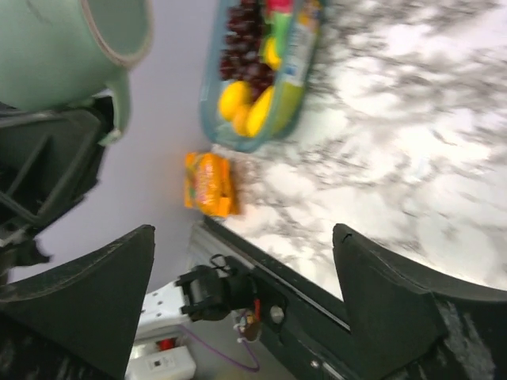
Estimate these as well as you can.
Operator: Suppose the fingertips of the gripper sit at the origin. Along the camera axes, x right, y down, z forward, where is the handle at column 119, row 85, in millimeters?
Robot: [-63, -74, 7]
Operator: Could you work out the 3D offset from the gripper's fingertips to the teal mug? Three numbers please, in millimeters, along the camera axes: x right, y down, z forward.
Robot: [-74, -80, -17]
